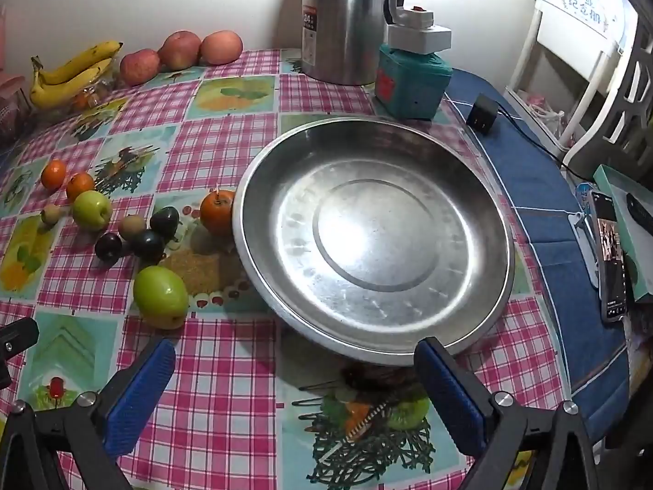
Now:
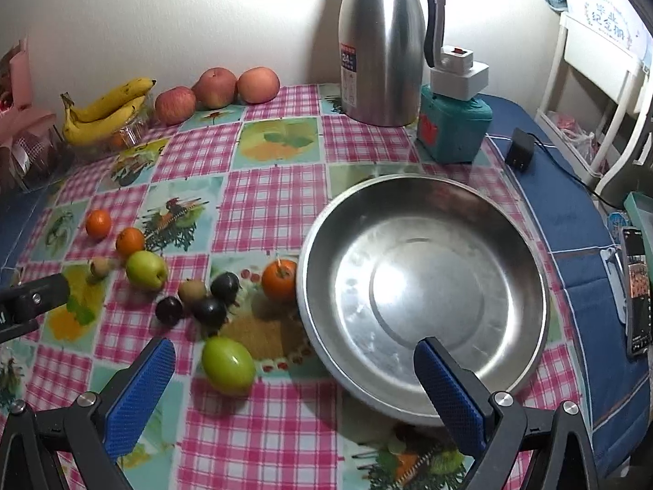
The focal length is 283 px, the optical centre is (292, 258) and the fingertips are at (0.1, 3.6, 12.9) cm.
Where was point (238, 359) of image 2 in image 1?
[170, 287]
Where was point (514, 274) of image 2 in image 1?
[474, 221]
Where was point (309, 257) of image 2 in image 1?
[248, 189]
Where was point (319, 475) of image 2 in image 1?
[255, 424]
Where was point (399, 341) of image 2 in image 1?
[346, 277]
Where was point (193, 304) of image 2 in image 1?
[131, 237]
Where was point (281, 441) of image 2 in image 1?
[213, 384]
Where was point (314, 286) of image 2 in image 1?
[253, 219]
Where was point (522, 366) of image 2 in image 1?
[486, 310]
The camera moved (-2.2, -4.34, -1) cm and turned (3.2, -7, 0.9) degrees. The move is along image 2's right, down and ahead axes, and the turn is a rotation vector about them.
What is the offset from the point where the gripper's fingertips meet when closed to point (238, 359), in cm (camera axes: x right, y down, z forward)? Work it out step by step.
In image 1: (170, 287)
Lens distortion: too large to triangulate
Depth by eye ≈ 19.3 cm
Right of the camera ≈ -3.9 cm
Down from the camera ≈ 7.3 cm
From the fingertips = (right, down, depth) − fingertips = (-3.9, 7.3, 19.3) − (0.1, 3.6, 12.9) = (-4.0, 3.7, 6.4) cm
If I closed now, would that point be between the fingertips? no
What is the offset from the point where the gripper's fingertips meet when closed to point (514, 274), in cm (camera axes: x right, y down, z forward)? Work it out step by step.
In image 1: (474, 221)
Lens distortion: too large to triangulate
Depth by eye ≈ 21.7 cm
Right of the camera ≈ 21.9 cm
Down from the camera ≈ 1.7 cm
From the fingertips = (right, down, depth) − fingertips = (21.9, 1.7, 21.7) − (0.1, 3.6, 12.9) = (21.8, -1.9, 8.8) cm
If I closed now, would that point be between the fingertips? no
